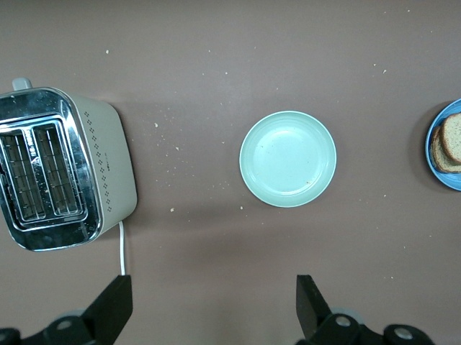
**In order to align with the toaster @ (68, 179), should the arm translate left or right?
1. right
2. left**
2. left

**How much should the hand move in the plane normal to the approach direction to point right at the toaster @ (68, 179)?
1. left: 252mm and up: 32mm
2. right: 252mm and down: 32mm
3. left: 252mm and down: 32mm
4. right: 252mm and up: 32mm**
1. left: 252mm and up: 32mm

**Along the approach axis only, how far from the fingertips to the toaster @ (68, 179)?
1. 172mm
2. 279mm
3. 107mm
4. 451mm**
2. 279mm

